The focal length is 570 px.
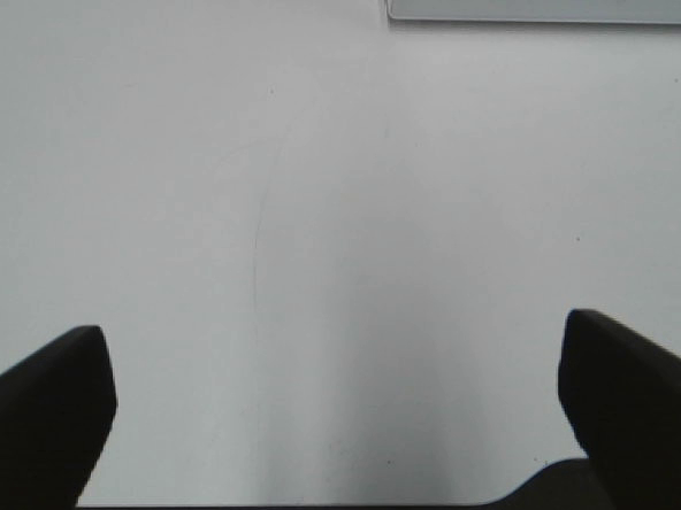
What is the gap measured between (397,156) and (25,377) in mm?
349

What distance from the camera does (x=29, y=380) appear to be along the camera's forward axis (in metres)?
0.094

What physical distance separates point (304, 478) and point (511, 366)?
5.64 inches

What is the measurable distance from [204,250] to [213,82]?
0.143 m

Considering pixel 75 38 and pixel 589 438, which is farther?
pixel 75 38

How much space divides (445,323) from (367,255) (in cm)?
6.9

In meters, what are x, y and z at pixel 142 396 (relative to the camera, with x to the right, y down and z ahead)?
(-0.120, 0.086, 0.349)

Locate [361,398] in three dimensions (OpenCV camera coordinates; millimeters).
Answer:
(13, 87, 352)

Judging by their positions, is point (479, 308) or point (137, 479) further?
point (479, 308)

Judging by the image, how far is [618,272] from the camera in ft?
1.269

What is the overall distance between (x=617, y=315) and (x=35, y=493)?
1.189ft

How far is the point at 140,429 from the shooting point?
342mm

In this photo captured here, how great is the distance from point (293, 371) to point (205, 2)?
31.8 cm

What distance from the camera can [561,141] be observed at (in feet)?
1.395

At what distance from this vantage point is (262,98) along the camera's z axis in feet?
1.429

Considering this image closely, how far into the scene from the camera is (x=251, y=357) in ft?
1.180

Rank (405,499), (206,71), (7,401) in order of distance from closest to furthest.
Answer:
(7,401), (405,499), (206,71)

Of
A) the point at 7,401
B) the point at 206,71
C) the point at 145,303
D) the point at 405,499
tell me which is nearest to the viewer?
the point at 7,401

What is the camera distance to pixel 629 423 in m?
0.100

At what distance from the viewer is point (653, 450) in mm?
93

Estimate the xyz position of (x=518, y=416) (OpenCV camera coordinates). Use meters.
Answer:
(0.107, 0.097, 0.350)

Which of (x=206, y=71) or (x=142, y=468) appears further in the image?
(x=206, y=71)

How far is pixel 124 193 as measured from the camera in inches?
15.83
